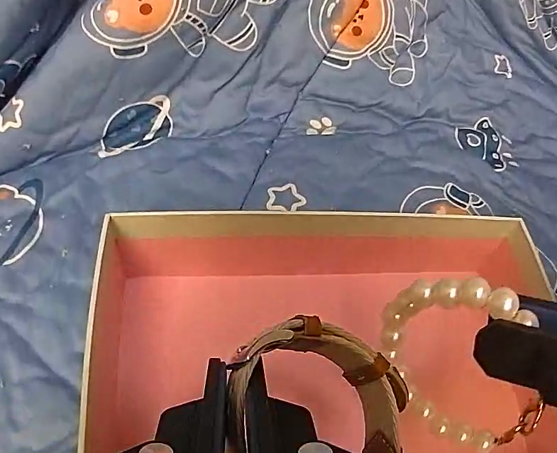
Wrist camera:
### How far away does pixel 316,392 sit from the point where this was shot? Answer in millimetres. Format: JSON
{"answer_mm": 180}

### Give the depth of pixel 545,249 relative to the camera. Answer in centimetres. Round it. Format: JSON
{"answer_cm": 25}

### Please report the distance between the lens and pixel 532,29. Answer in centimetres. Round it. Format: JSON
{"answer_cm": 33}

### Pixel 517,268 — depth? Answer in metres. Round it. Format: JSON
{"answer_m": 0.20}

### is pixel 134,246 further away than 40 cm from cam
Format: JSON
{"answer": false}

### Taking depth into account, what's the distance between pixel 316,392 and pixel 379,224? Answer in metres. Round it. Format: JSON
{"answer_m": 0.08}

